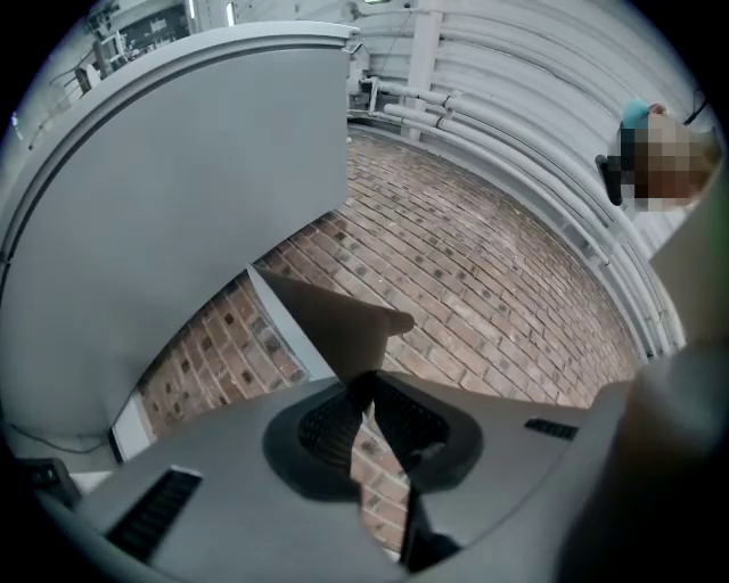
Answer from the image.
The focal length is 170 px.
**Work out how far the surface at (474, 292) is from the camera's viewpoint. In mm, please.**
533

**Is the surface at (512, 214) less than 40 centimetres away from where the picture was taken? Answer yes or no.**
no

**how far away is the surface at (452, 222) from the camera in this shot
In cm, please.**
68.5

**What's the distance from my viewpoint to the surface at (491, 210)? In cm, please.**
77.4

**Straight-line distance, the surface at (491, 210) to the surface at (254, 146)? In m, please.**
1.069

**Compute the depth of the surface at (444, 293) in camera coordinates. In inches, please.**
20.7

